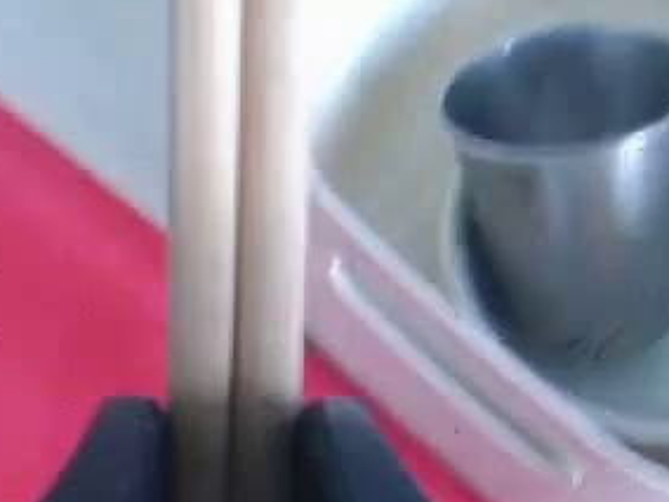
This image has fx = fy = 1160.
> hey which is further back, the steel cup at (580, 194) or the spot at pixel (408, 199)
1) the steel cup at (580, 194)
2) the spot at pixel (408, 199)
2
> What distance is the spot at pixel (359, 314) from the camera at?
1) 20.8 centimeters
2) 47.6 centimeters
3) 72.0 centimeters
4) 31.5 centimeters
4
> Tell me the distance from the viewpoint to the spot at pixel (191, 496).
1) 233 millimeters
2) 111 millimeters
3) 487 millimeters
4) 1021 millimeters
2
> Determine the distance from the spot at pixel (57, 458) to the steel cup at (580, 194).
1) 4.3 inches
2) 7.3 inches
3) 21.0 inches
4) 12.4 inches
2
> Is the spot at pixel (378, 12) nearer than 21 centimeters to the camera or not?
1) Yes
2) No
2
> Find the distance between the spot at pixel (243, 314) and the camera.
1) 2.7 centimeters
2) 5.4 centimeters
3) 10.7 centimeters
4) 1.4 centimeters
3
